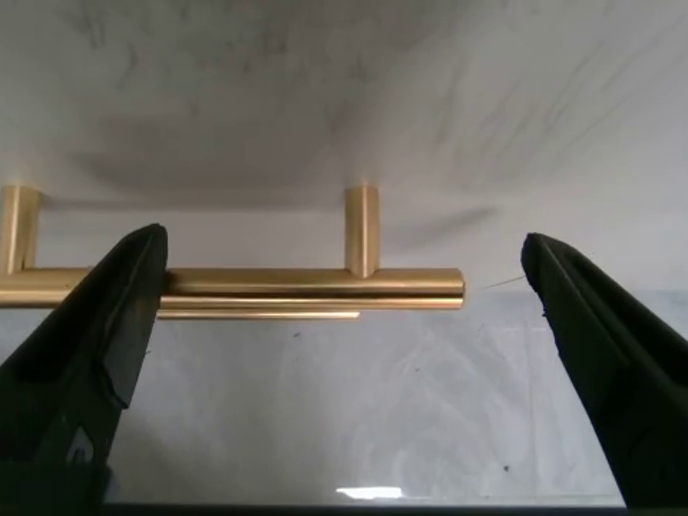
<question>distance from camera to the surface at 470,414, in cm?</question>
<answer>55.4 cm</answer>
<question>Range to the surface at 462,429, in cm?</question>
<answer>55.0 cm</answer>
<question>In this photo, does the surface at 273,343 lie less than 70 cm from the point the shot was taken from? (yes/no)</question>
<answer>Yes</answer>
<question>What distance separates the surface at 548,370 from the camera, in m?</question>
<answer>0.569 m</answer>
